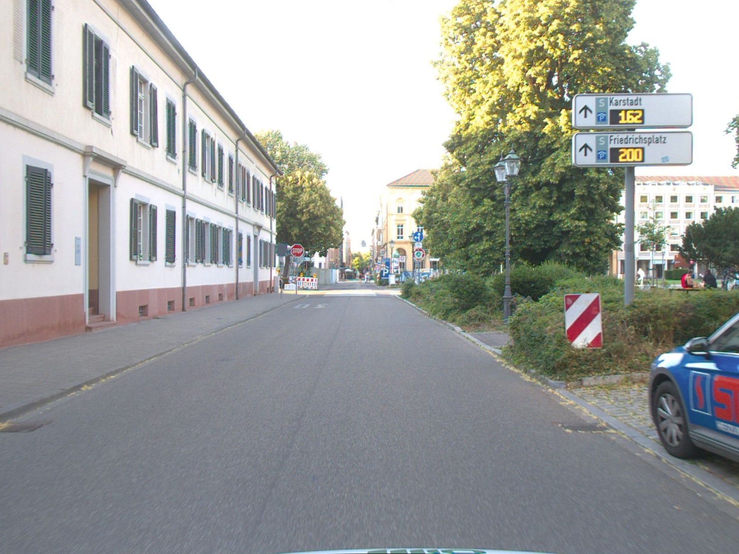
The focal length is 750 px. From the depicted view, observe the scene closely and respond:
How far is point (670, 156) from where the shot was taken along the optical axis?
1130 centimetres

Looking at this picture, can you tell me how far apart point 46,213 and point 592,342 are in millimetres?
10751

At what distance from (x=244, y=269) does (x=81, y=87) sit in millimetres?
23748

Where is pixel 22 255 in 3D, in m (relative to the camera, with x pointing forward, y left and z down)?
(14.18, 6.52, -0.39)

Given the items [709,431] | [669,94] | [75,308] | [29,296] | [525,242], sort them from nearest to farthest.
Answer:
[709,431], [669,94], [29,296], [75,308], [525,242]

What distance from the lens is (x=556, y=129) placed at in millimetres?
40610

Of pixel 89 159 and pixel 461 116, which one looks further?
pixel 461 116

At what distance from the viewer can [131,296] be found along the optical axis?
20644 millimetres

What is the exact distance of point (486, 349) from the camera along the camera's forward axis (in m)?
15.2

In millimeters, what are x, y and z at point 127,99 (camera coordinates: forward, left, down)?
(20345, 6556, -4589)

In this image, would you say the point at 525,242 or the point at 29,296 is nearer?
the point at 29,296

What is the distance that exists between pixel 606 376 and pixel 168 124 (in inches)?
736

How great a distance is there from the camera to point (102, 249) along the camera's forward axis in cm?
1920

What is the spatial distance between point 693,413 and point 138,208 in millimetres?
17808

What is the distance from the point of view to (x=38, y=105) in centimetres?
1484

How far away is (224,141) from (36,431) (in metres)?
28.0

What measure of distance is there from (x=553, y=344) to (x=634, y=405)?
2.25 meters

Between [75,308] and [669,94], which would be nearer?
[669,94]

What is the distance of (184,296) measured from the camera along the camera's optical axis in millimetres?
26759

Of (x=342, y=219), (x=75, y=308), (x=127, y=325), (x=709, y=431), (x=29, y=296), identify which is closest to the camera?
(x=709, y=431)

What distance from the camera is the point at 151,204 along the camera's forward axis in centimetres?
2264

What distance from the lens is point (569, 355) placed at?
34.0 feet

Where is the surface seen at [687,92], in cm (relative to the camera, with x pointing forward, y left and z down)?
(1087, -469, -259)
